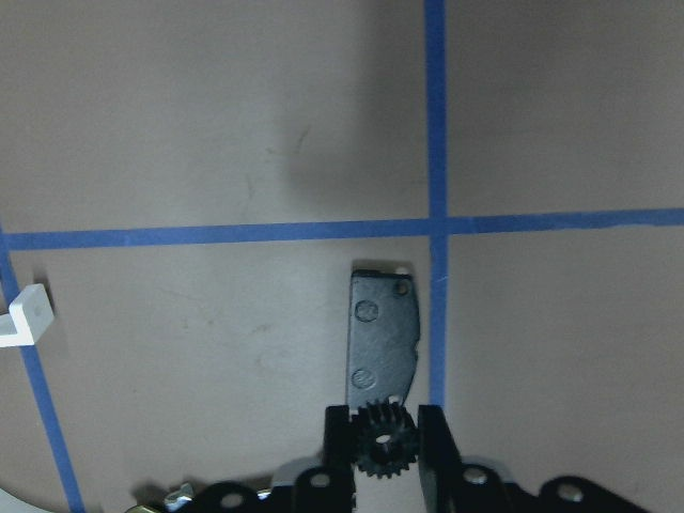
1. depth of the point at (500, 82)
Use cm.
24.8
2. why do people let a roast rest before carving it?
resting helps the meat hold on to its juices when you slice it.
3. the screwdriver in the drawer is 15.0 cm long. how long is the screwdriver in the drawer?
the screwdriver is 15.0 cm long.
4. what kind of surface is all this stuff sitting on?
it's a plain greyish surface marked out with strips of blue tape.
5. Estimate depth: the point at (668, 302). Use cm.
29.2
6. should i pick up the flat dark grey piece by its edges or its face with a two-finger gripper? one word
edges
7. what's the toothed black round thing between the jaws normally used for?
it's a gear, so it's normally used to pass turning motion from one part to another.
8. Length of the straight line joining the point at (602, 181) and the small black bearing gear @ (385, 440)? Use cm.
19.3
